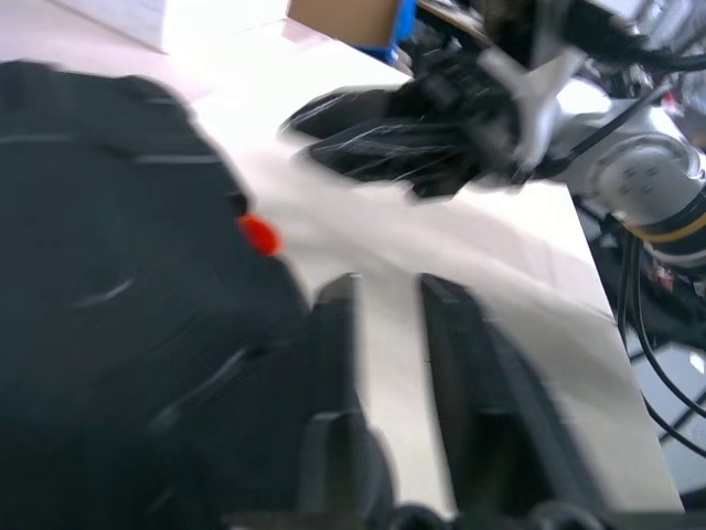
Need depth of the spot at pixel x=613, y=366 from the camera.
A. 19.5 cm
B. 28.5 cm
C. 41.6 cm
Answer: B.
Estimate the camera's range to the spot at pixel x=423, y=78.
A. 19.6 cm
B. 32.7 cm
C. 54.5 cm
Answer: A.
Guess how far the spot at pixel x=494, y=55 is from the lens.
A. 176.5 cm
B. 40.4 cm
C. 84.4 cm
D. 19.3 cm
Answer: D.
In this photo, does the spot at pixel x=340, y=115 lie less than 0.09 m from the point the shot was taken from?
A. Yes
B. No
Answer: B.
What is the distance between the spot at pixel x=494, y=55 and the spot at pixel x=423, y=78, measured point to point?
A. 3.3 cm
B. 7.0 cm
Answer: A.
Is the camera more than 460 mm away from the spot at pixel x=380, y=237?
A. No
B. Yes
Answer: A.
